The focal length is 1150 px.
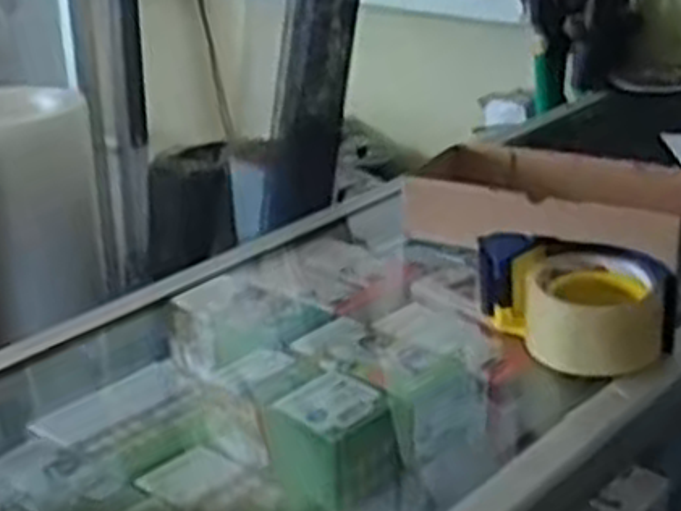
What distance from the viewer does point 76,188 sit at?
1875mm

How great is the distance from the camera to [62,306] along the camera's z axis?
6.060 ft

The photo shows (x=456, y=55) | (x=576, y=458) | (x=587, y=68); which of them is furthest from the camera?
(x=456, y=55)

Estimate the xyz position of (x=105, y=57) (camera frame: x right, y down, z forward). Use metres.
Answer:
(-0.454, -0.383, 2.212)

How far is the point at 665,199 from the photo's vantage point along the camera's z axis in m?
1.022

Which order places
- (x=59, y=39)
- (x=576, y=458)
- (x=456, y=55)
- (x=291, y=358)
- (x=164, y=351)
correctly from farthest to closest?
(x=59, y=39) > (x=456, y=55) > (x=164, y=351) > (x=291, y=358) > (x=576, y=458)

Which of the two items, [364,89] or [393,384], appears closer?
[393,384]

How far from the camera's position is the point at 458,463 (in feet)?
2.730

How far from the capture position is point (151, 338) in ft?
3.123

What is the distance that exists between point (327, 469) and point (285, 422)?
0.139 ft

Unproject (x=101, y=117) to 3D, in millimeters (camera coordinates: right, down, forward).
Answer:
(-465, -268, 2221)

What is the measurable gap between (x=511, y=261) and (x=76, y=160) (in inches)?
45.89

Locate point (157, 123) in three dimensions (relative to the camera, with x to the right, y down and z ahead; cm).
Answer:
(-37.2, -26.8, 232.8)

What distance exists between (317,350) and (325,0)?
51.6 centimetres

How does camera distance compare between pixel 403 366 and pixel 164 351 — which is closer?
pixel 403 366

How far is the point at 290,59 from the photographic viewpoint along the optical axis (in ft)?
4.080

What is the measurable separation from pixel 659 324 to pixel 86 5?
162.8 cm

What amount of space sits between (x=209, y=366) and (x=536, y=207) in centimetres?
29.8

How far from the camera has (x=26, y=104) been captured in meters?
1.825

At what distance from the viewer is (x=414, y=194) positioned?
1.017m

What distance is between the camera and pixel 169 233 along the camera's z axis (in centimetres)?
165.1

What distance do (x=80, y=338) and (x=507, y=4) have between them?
3.098 ft

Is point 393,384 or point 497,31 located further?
point 497,31
